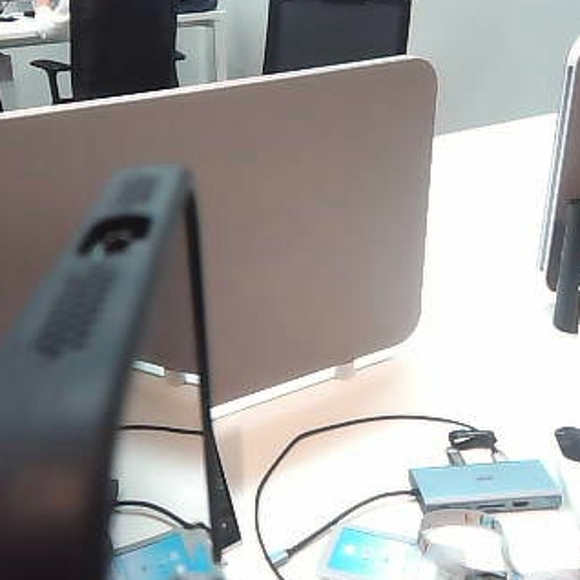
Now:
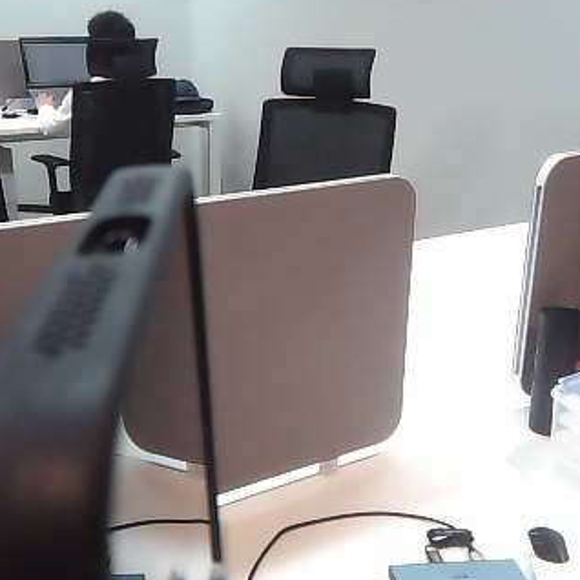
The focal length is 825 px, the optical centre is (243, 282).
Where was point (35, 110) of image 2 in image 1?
[32, 12]
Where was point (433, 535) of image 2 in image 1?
[454, 437]
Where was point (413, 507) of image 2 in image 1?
[433, 410]
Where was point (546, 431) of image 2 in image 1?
[573, 328]
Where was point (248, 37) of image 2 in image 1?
out of view
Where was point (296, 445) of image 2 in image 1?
[308, 352]
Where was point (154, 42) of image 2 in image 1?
out of view
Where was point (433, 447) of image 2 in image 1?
[453, 348]
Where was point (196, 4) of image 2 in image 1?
out of view
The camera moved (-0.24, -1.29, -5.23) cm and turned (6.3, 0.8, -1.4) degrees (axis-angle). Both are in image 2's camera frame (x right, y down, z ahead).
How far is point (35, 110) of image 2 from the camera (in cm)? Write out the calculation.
Same point in image 1: (32, 12)
Lens distortion: small
With the camera's turn undone = (32, 12) rotated by (-6.3, -0.8, 1.4) degrees = (31, 104)
Parallax in y = 104 − 110 = -6 px, too small to triangulate
Depth by eye ≈ 421.0 cm
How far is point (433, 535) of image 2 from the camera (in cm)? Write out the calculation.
Same point in image 1: (454, 437)
Lens distortion: small
With the camera's turn undone = (454, 437) rotated by (-6.3, -0.8, 1.4) degrees = (442, 538)
Parallax in x = 442 − 433 = 9 px, too small to triangulate
Depth by eye ≈ 85.3 cm
